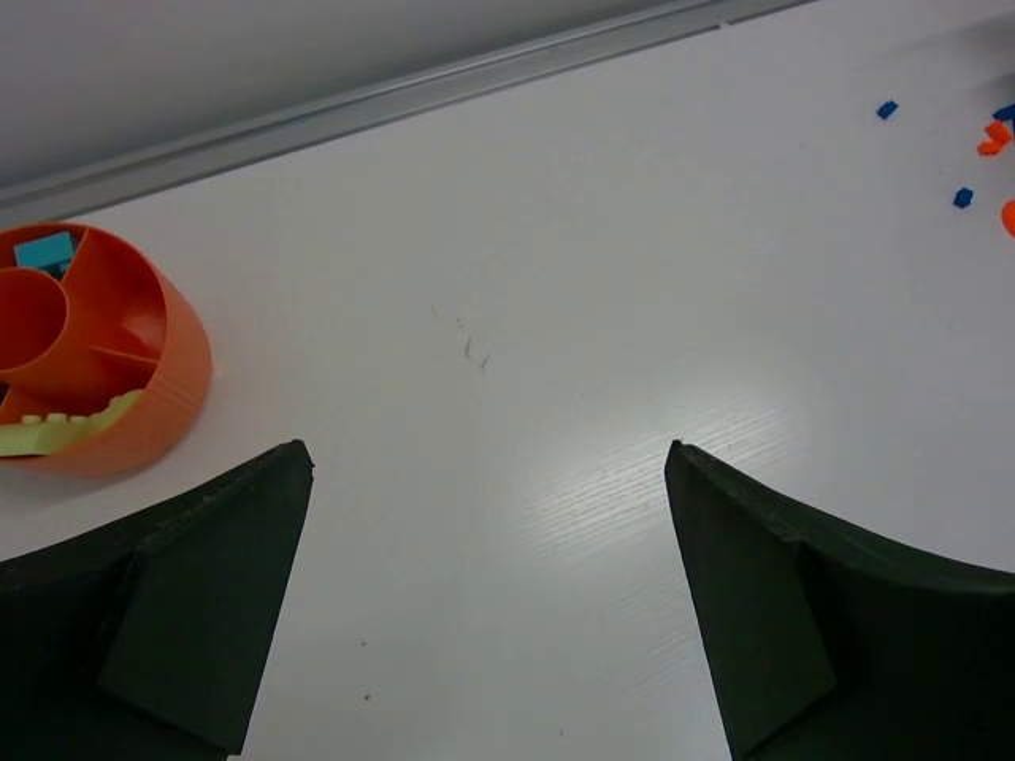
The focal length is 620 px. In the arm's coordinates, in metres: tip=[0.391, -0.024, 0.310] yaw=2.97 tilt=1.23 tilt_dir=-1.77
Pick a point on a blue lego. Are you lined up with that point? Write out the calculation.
Blue lego: at (48, 254)
Spot straight below the gripper: (476, 560)
Offset right in the picture ≈ -0.263 m
Offset up in the picture ≈ 0.172 m
Picture right, in the arm's axes = (cos(yaw), sin(yaw)) = (cos(2.97), sin(2.97)) = (-0.985, 0.171)
Picture up, in the arm's axes = (-sin(yaw), cos(yaw)) = (-0.171, -0.985)
Move = offset right × picture right + offset up × picture up = -0.263 × (-0.985, 0.171) + 0.172 × (-0.171, -0.985) = (0.230, -0.214) m
Target = tip + move = (0.391, -0.024) + (0.230, -0.214) = (0.621, -0.238) m
Distance to move = √(0.230² + (-0.214)²) = 0.314 m
Lined up (within 0.02 m)? 0.314 ≥ 0.02, so no
